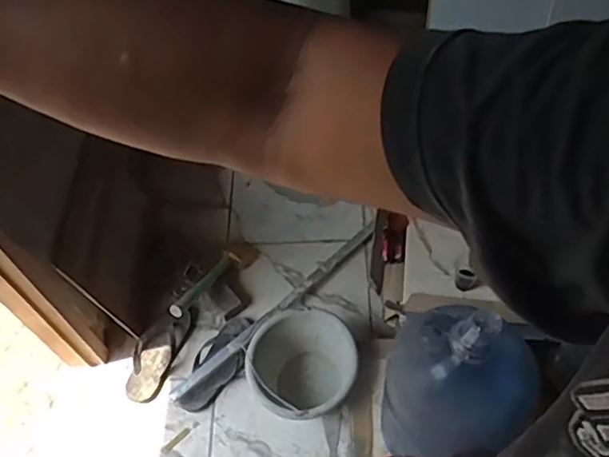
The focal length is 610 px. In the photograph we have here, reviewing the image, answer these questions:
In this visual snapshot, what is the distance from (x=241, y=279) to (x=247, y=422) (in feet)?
1.340

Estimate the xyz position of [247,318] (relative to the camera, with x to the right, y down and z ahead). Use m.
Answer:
(-0.158, 0.248, 1.673)

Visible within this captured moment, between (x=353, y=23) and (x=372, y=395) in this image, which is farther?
(x=372, y=395)

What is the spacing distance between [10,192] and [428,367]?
99.3 centimetres

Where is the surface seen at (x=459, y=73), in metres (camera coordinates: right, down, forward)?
(0.060, -0.060, 0.235)

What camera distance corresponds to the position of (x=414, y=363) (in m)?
1.046

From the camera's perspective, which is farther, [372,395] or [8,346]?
[8,346]

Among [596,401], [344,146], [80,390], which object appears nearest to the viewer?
[596,401]

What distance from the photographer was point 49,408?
5.439 feet

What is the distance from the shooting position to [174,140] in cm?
32.5

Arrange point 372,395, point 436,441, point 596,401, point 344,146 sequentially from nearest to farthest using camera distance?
point 596,401 → point 344,146 → point 436,441 → point 372,395

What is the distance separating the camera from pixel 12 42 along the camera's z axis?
317mm

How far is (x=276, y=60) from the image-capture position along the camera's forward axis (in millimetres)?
297

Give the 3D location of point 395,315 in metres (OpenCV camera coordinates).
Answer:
(0.220, 0.210, 1.468)

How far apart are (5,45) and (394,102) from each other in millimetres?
210

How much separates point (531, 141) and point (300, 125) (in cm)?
11.6

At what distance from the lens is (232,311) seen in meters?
1.686

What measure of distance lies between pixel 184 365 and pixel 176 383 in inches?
2.15

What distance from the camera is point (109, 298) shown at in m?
1.606

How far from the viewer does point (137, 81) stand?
0.304 m

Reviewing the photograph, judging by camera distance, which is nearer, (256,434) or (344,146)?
(344,146)

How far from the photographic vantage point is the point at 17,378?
1737 mm

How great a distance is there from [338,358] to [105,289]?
0.644m
